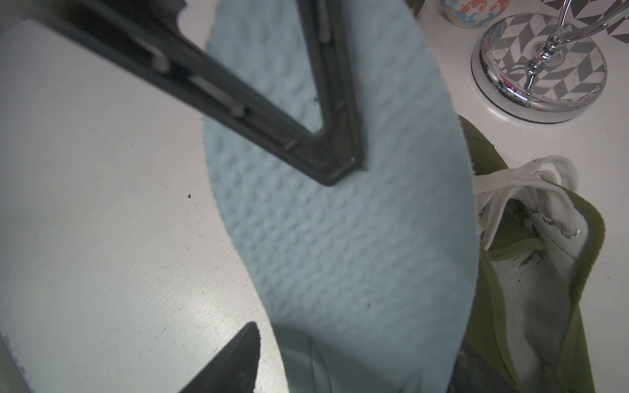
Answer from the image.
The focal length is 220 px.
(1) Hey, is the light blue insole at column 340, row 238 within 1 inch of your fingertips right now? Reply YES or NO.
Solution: NO
